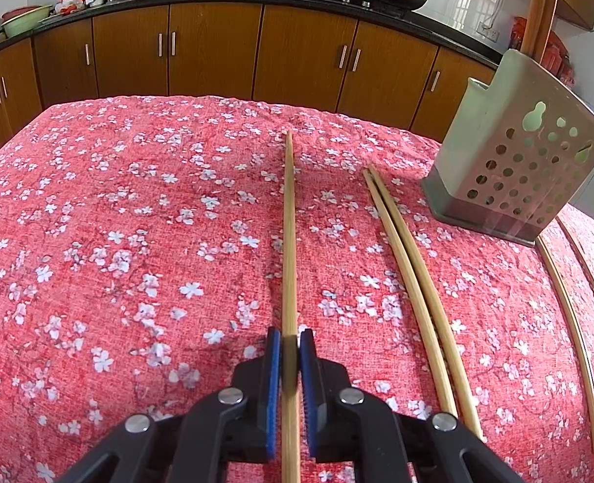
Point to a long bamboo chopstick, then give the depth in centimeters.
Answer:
(288,241), 16.5 centimeters

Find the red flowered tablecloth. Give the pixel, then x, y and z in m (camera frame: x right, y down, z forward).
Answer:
(94, 265), at (-0.108, 0.011, 0.135)

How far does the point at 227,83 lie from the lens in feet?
3.771

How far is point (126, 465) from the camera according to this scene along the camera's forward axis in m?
0.042

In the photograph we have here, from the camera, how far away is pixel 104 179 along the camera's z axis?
0.182m

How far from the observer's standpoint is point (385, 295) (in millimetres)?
157

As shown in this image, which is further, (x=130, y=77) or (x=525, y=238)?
(x=130, y=77)

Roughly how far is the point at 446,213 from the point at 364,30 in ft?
3.800

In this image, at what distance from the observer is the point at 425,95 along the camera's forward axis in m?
1.192

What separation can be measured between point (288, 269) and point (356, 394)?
0.087 metres

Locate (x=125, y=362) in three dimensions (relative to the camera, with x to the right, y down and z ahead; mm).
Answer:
(-74, 51, 106)

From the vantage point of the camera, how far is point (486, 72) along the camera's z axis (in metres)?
1.062

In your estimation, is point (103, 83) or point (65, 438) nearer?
point (65, 438)

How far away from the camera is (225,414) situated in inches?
2.50

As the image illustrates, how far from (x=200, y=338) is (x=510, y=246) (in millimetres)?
254

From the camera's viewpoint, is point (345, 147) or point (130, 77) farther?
point (130, 77)

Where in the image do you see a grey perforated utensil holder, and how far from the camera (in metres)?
(520,167), 0.172 metres

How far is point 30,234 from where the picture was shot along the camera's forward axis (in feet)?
0.452

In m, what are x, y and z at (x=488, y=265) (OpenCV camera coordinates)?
(0.143, 0.015, 0.192)

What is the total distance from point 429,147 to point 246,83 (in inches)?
42.97
